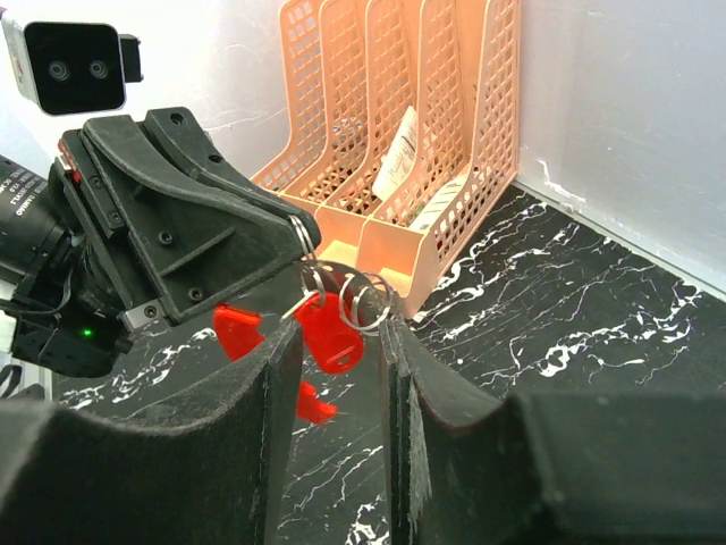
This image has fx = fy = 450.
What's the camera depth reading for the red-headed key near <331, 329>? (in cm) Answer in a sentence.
The red-headed key near <331, 329> sits about 17.8 cm away.
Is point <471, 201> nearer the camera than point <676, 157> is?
No.
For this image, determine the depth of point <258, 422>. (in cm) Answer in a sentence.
It's roughly 8.1 cm from the lens.
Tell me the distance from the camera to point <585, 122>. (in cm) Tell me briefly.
54.3 cm or so.
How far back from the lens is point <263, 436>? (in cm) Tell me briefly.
Around 8.4 cm.
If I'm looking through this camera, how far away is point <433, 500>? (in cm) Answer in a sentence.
Its depth is about 6.4 cm.
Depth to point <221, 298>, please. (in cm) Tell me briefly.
19.6 cm from the camera.
